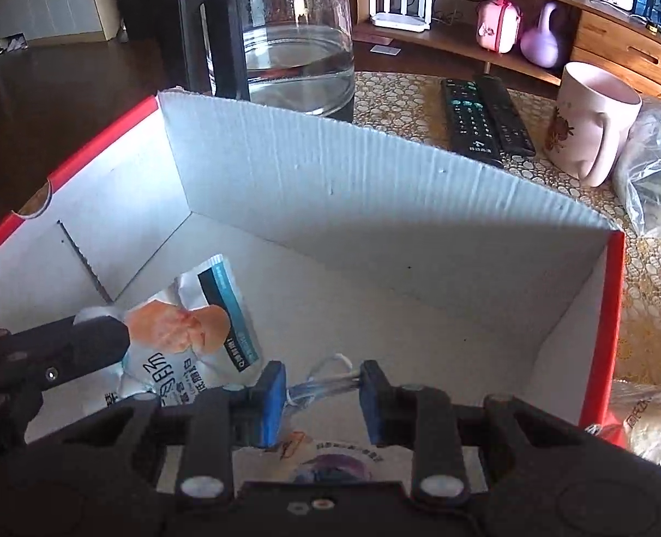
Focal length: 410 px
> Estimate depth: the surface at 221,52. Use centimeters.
27.2 cm
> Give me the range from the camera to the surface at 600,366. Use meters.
0.111 m
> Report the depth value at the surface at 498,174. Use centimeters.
16.3 cm
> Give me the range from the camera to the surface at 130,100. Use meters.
1.562 m
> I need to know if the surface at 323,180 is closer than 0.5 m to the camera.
yes
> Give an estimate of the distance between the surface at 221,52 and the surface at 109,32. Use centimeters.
276.9 cm
